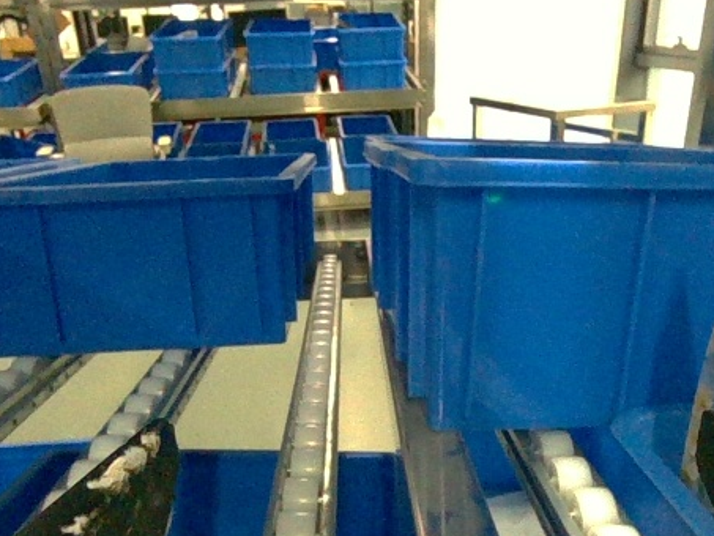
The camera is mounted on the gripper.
Work out whether, in its camera frame, the gripper shifts up or down to point straight at the conveyor at (304, 439). Down
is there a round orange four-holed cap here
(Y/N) N
